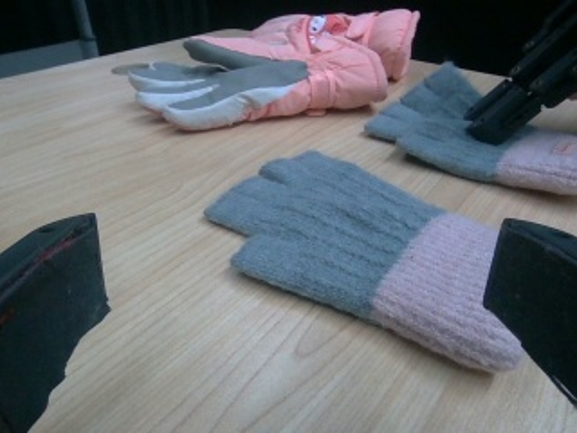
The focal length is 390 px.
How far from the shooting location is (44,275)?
6.5cm

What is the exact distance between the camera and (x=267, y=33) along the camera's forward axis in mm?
450

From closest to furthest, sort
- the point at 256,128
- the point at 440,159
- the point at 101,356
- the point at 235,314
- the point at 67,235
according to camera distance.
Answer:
1. the point at 67,235
2. the point at 101,356
3. the point at 235,314
4. the point at 440,159
5. the point at 256,128

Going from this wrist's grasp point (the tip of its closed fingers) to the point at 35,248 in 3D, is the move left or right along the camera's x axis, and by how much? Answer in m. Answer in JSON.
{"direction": "left", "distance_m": 0.047}

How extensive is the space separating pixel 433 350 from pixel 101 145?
264 mm

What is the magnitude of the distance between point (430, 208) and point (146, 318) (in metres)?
0.15

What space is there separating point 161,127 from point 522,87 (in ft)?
0.90

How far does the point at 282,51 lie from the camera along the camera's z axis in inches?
14.02

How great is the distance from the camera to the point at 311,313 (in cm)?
16.8

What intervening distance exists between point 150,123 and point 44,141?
84 millimetres

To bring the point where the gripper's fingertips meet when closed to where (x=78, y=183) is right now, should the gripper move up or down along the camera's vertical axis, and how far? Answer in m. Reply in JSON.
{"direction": "up", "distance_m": 0.029}

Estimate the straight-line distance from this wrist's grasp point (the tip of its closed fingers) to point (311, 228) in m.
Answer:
0.08

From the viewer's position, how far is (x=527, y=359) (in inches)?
6.04

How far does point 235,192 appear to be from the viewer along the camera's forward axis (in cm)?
22.5

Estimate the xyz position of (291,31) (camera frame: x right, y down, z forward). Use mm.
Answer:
(2, -203, 431)

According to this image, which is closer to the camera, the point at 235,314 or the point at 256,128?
the point at 235,314

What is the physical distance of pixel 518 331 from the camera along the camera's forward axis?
0.09 meters

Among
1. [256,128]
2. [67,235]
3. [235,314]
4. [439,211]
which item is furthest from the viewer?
[256,128]

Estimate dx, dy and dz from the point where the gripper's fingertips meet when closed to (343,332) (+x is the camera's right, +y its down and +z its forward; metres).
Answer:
(0.021, 0.039, 0.046)

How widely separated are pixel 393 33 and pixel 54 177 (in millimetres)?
336

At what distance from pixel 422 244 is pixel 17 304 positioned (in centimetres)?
16.1

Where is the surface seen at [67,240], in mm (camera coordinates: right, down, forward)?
(-43, 5, 73)

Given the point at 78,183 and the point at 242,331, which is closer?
the point at 242,331

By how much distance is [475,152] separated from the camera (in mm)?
275

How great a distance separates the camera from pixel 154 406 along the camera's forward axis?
130 mm

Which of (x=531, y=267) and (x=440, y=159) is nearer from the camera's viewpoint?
(x=531, y=267)

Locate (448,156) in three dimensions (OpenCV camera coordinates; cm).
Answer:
(10.6, -4.0, 27.0)
